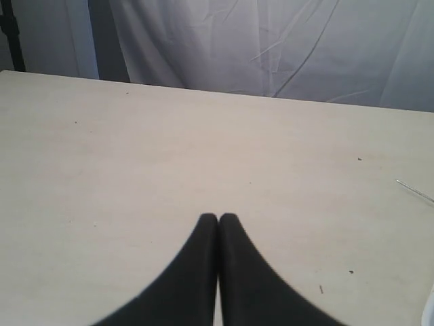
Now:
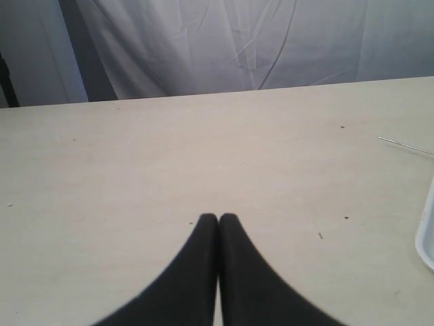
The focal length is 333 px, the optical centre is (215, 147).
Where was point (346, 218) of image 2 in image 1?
[351, 272]
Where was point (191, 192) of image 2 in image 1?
[189, 209]
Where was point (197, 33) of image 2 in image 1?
[223, 24]
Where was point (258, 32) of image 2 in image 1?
[287, 35]
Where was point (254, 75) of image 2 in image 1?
[274, 79]
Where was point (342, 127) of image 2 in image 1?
[360, 159]
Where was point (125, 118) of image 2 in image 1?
[133, 106]
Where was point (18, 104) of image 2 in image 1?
[24, 69]
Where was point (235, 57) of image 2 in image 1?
[258, 56]
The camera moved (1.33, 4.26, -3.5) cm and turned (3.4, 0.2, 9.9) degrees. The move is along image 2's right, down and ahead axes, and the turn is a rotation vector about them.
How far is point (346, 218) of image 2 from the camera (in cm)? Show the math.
In image 1: (351, 272)
Lens distortion: small
Without the rotation = (351, 272) rotated by (-3.4, -0.2, -9.9) degrees = (374, 269)
Disparity in y = 269 - 218 = 51 px
Pixels from centre = 269 - 147 = 122 px
Depth = (focal length × move down - pixels from centre × move ahead) / disparity = (333 × 4.26 - 122 × (-3.5)) / 51 = (1418.58 - (-427)) / 51 = 1845.58 / 51 = 36.2 cm
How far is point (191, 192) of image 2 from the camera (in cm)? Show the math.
In image 1: (189, 209)
Lens distortion: small
Without the rotation = (189, 209) rotated by (-3.4, -0.2, -9.9) degrees = (200, 233)
Disparity in y = 233 - 192 = 41 px
Pixels from centre = 233 - 147 = 86 px
Depth = (focal length × move down - pixels from centre × move ahead) / disparity = (333 × 4.26 - 86 × (-3.5)) / 41 = (1418.58 - (-301)) / 41 = 1719.58 / 41 = 41.9 cm
